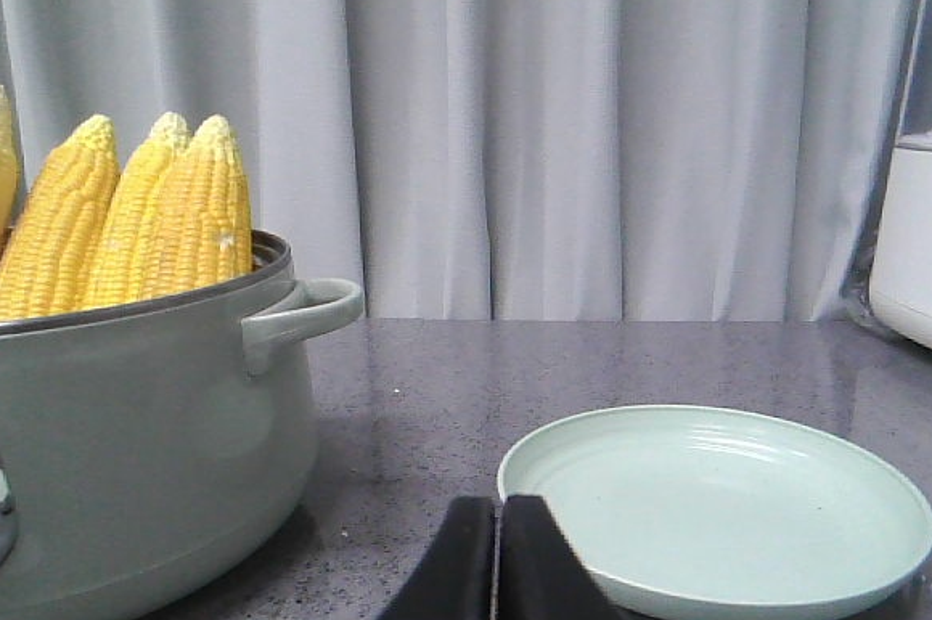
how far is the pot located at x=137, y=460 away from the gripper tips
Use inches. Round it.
8
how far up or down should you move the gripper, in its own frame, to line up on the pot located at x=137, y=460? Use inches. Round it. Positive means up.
-3
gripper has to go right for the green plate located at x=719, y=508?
Yes
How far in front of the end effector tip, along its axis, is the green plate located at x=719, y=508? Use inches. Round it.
10
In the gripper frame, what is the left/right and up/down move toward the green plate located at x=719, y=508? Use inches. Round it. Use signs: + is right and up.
4, -6
